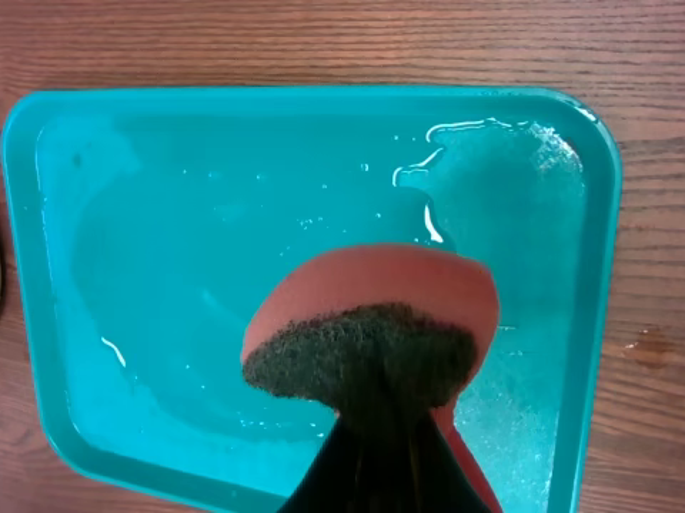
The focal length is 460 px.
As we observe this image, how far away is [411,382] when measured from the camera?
0.08 m

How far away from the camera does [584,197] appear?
0.23m

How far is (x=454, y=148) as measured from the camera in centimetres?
25.4

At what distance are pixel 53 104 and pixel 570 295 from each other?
1.186 ft

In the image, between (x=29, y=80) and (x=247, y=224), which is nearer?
(x=247, y=224)

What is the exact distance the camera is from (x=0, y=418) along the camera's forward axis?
45.0 centimetres

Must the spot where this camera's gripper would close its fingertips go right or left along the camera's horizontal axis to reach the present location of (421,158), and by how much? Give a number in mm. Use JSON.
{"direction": "right", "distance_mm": 37}

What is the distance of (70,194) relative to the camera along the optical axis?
0.36 m

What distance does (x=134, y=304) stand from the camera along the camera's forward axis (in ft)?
1.18

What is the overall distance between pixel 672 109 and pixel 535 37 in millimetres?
77

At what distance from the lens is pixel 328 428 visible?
320 mm

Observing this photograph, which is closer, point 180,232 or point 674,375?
point 674,375

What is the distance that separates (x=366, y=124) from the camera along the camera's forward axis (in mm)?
269

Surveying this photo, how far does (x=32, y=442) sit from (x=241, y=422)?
0.758 feet

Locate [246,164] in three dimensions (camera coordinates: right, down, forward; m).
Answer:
(-0.061, -0.059, 0.303)

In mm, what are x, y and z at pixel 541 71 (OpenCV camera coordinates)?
(104, -97, 233)

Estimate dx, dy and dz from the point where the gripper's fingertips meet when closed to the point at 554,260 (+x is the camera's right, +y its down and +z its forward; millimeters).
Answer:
(109, -32, 151)

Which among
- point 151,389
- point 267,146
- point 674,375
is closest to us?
point 674,375

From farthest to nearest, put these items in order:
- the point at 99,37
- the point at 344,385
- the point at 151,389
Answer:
the point at 151,389, the point at 99,37, the point at 344,385

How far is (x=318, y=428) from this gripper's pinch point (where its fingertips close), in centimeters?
24.5

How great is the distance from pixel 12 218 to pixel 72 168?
6.1 centimetres

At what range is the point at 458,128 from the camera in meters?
0.25

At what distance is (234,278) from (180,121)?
0.11 meters

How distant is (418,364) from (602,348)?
21.6 centimetres

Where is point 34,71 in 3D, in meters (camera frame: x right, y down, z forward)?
(-0.221, -0.134, 0.353)

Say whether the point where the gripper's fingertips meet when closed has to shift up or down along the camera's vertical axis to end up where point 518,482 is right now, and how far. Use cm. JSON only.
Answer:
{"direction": "down", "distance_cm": 10.7}

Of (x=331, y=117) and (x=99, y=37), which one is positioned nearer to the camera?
(x=331, y=117)
